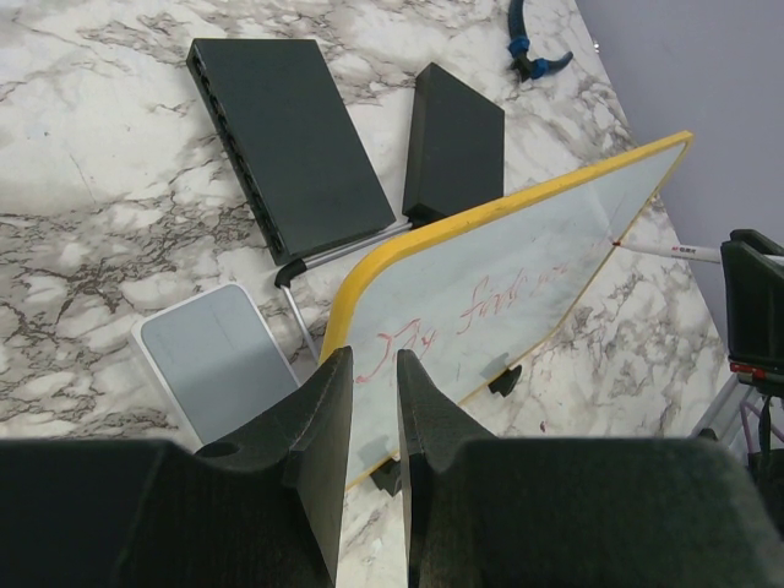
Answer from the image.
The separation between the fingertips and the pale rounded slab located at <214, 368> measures 16.1 cm.
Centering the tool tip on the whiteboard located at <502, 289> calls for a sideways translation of 6.0 cm right.
